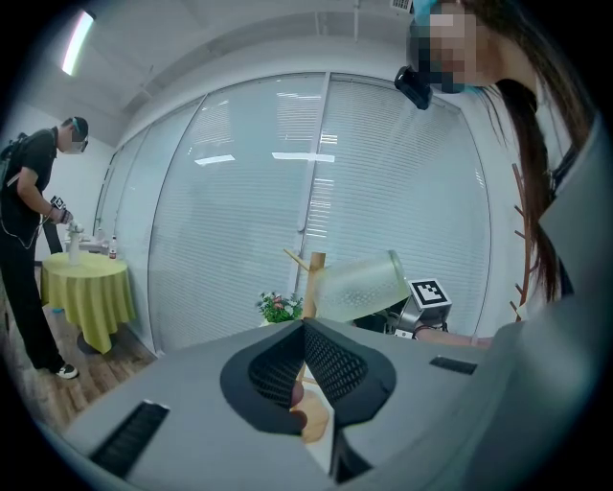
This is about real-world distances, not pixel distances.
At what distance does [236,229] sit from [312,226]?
370 mm

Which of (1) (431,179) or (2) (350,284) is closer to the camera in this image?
(2) (350,284)

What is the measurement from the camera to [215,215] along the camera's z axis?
2.221ft

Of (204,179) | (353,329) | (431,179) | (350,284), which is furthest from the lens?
(204,179)

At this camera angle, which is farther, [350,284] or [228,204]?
[228,204]

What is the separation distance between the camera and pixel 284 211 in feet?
2.075

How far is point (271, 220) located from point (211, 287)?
1.566 feet

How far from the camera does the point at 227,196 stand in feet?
2.211

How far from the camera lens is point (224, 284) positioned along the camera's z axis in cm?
65.2

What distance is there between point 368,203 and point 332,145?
34.6cm

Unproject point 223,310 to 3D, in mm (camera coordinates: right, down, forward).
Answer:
(-427, 336, 646)

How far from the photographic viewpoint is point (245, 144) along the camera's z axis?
2.240 feet

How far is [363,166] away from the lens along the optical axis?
23.96 inches

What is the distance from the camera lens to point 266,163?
2.160 feet

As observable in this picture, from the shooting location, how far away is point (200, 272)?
672mm

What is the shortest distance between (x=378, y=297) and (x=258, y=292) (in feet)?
1.985

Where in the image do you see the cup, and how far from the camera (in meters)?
(359, 285), 0.137 meters

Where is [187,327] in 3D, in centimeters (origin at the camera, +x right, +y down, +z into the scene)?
(-74.3, 51.4, 67.4)
